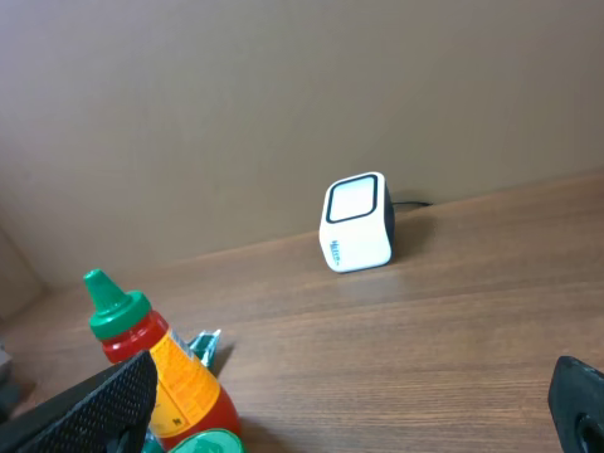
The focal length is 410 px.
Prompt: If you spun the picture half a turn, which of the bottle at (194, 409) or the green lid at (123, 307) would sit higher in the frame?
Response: the bottle

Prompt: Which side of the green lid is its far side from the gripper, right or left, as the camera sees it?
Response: left

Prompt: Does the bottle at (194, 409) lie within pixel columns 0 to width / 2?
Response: yes

